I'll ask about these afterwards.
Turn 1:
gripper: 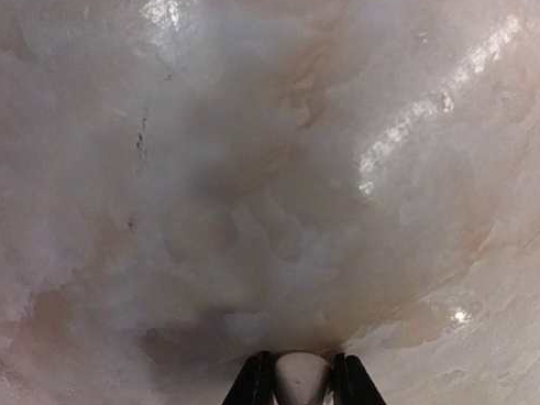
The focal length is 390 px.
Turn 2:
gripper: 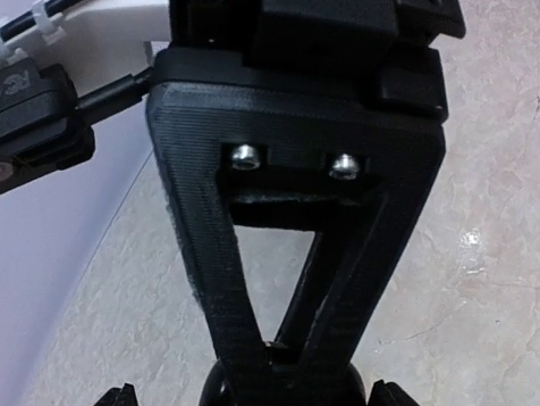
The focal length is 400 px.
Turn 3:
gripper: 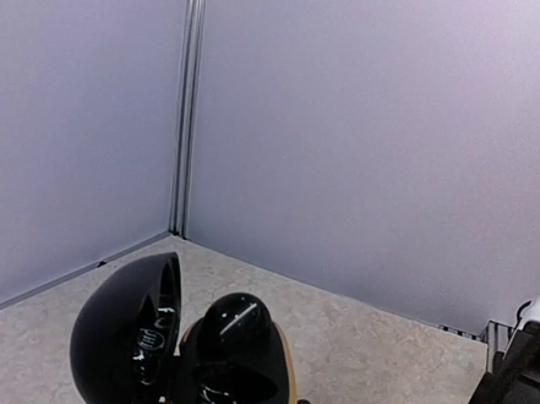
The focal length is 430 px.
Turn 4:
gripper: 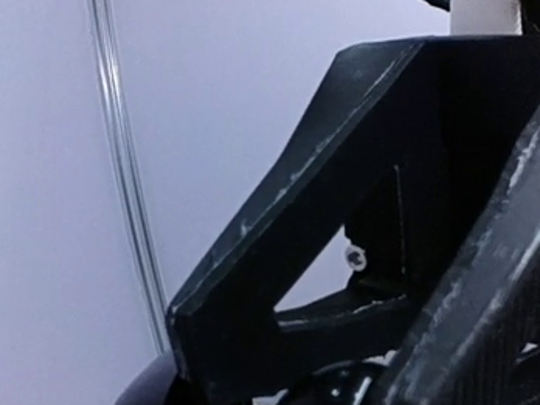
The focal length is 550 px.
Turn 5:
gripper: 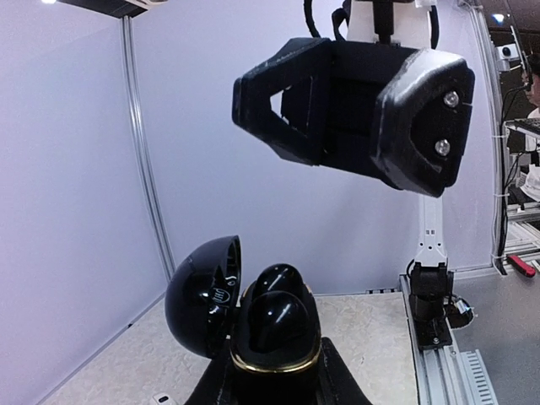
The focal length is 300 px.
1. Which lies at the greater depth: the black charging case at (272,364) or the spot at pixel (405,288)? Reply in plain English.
The spot at pixel (405,288), by depth.
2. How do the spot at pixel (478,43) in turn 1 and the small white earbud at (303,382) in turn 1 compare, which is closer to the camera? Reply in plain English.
The spot at pixel (478,43) in turn 1 is nearer the lens.
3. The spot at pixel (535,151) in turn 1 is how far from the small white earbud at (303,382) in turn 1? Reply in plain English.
My estimate is 80 mm.
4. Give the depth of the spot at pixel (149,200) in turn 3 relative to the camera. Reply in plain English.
It's roughly 927 mm from the lens.
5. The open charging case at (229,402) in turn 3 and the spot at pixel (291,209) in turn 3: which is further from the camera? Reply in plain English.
The spot at pixel (291,209) in turn 3 is farther.
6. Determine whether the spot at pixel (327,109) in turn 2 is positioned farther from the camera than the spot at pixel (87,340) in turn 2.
no
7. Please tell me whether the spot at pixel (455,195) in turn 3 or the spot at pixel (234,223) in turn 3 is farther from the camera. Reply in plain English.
The more distant is the spot at pixel (234,223) in turn 3.
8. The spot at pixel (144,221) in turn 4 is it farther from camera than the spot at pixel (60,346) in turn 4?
yes
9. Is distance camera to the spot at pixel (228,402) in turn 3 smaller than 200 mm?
yes
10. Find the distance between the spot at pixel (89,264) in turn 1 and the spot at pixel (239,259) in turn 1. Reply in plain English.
Best guess: 35 mm.
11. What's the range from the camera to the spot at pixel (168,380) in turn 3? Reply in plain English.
I'd estimate 80 mm.
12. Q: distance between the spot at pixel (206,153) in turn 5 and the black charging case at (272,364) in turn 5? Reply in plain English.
~821 mm
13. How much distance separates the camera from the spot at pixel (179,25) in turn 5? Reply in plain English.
I'd say 771 mm.
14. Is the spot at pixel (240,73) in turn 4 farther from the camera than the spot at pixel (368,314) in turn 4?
yes
